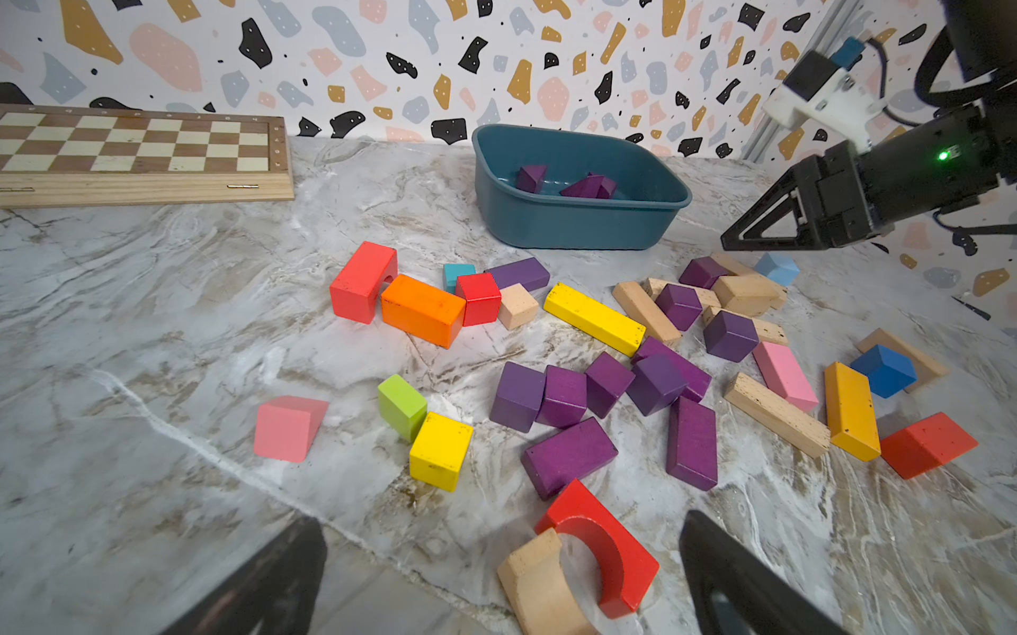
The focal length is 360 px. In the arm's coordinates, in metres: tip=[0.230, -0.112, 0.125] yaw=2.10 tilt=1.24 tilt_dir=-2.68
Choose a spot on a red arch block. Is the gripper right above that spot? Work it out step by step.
Red arch block: at (577, 514)
Where the gripper would land: (458, 606)
Error right in the image ≈ 0.057 m
Error up in the image ≈ 0.035 m
Image right, in the arm's axes = (cos(yaw), sin(yaw)) = (cos(2.10), sin(2.10)) = (-0.505, 0.863)
Image up, in the arm's axes = (-sin(yaw), cos(yaw)) = (-0.863, -0.505)
Move = error right × image right + error up × image up = 0.057 × (-0.505, 0.863) + 0.035 × (-0.863, -0.505) = (-0.059, 0.032) m
Goal = tip + move = (0.230, -0.112) + (-0.059, 0.032) = (0.171, -0.080) m
Distance to move = √((-0.059)² + 0.032²) = 0.067 m
Lined up (within 0.02 m)? 0.067 ≥ 0.02, so no
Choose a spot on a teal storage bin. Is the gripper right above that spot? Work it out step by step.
Teal storage bin: at (538, 221)
Where the gripper would land: (458, 606)
Error right in the image ≈ 0.051 m
Error up in the image ≈ 0.295 m
Image right, in the arm's axes = (cos(yaw), sin(yaw)) = (cos(2.10), sin(2.10)) = (-0.505, 0.863)
Image up, in the arm's axes = (-sin(yaw), cos(yaw)) = (-0.863, -0.505)
Move = error right × image right + error up × image up = 0.051 × (-0.505, 0.863) + 0.295 × (-0.863, -0.505) = (-0.280, -0.105) m
Goal = tip + move = (0.230, -0.112) + (-0.280, -0.105) = (-0.050, -0.217) m
Distance to move = √((-0.280)² + (-0.105)²) = 0.299 m
Lined up (within 0.02 m)? 0.299 ≥ 0.02, so no
